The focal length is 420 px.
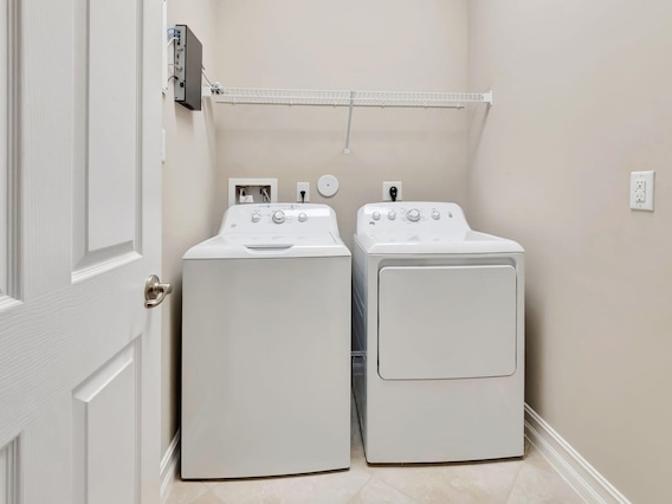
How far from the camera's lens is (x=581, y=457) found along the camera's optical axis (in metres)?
1.47

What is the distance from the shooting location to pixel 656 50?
3.77 feet

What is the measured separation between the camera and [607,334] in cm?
135

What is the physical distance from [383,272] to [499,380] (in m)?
0.61

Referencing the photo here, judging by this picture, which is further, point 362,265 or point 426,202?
point 426,202

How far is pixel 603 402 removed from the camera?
1.36 metres

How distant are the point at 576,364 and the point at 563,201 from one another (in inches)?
23.3

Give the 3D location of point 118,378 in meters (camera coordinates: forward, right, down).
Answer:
(0.78, -0.40, 0.23)

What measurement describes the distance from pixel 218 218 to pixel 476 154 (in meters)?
1.47

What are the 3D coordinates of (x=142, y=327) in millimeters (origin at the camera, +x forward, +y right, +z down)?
(878, -400, 155)

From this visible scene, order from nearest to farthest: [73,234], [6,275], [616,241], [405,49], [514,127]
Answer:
[6,275]
[73,234]
[616,241]
[514,127]
[405,49]

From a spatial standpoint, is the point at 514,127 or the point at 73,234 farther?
the point at 514,127

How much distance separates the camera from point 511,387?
5.34 ft

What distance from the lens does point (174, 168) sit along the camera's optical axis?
157cm

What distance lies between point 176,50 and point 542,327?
5.83 feet

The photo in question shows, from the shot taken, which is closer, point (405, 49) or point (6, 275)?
point (6, 275)

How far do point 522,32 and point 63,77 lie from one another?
6.16ft

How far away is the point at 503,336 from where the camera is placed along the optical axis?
161 cm

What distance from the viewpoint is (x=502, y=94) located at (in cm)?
203

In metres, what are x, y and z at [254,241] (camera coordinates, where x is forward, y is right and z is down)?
(1.81, -0.35, -0.04)

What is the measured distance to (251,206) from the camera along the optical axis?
2.12 meters

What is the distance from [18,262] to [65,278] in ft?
0.33

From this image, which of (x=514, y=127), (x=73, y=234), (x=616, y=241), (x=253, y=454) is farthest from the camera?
(x=514, y=127)
